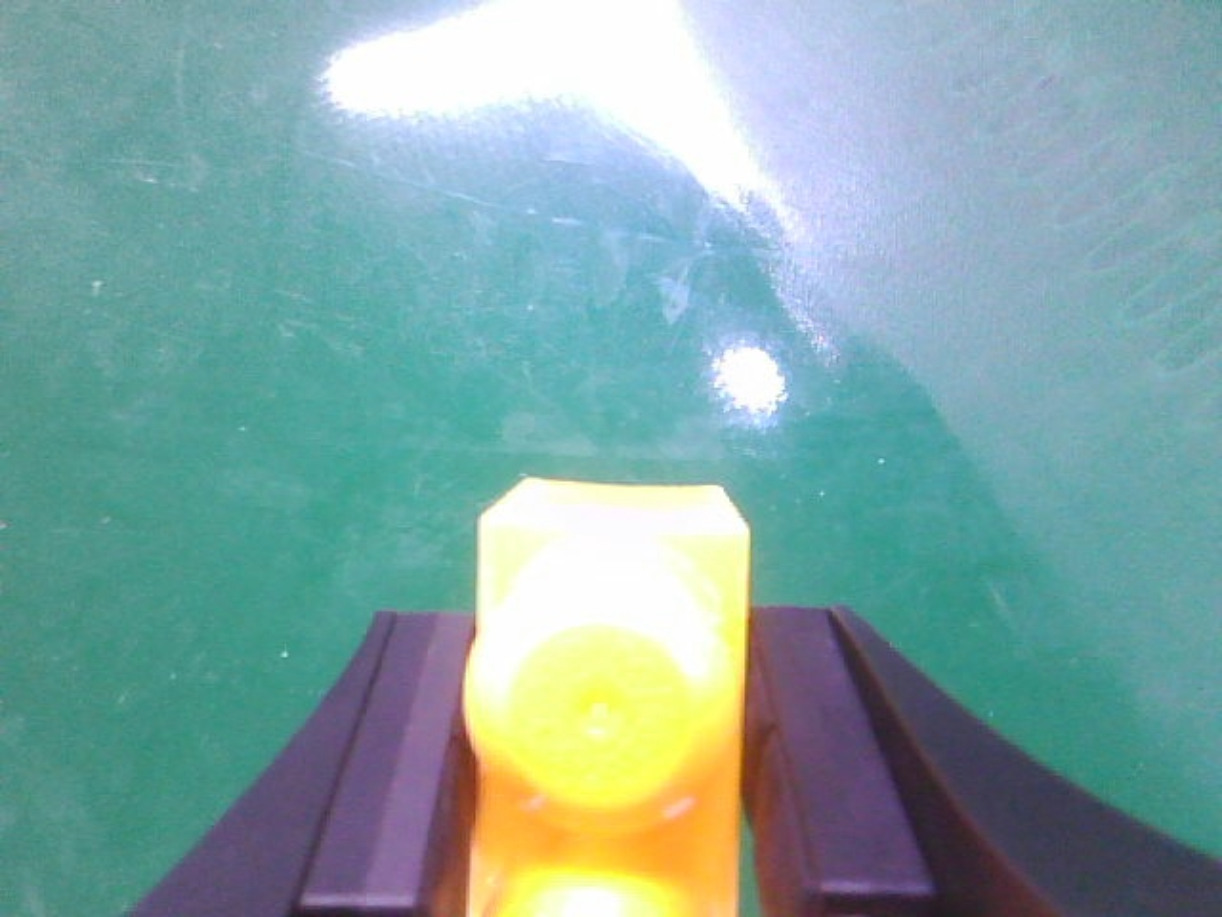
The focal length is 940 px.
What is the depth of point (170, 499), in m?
0.303
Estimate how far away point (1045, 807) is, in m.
0.073
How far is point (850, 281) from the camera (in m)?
0.319
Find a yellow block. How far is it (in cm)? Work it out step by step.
Location: (608, 654)
Endpoints: (464, 696), (741, 706)
Apparent size = √((741 - 464)² + (706 - 696)²) = 277 px
Actual size ≈ 2.8 cm
Depth = focal length × actual size / apparent size = 940 × 2.8 / 277 = 9.5 cm
